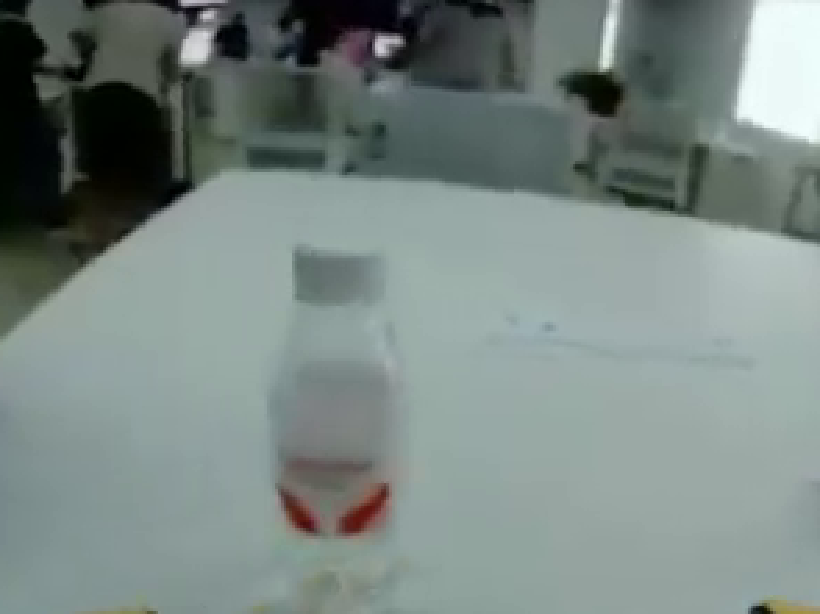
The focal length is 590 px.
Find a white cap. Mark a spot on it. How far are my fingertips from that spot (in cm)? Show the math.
Where the fingertips would meet: at (427, 595), depth ≈ 12.4 cm
White cap: at (329, 279), depth ≈ 18.6 cm
Forward = object depth − fingertip depth = 18.6 − 12.4 = 6.2 cm
Right of the fingertips ≈ -3.3 cm
Down from the fingertips ≈ -7.9 cm
Distance = √(forward² + right² + down²) = √(6.2² + (-3.3)² + (-7.9)²) = 10.6 cm
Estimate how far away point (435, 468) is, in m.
0.369
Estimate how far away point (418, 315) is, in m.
0.557
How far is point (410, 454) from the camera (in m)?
0.379
